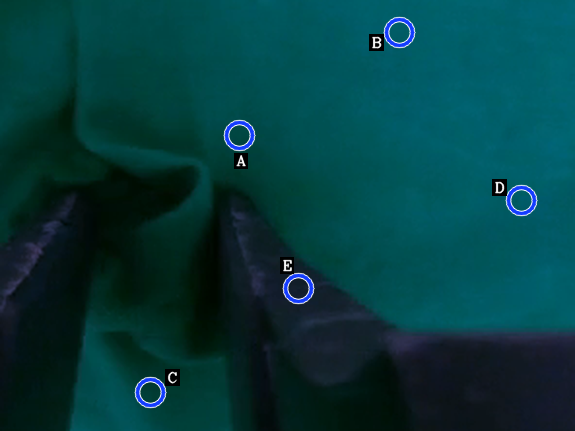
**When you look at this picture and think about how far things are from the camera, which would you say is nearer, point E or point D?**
Point E is closest.

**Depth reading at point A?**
Around 5.7 inches.

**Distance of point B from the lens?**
About 5.5 inches from the camera.

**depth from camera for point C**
Roughly 6.3 inches.

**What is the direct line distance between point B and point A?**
Best guess: 1.4 inches.

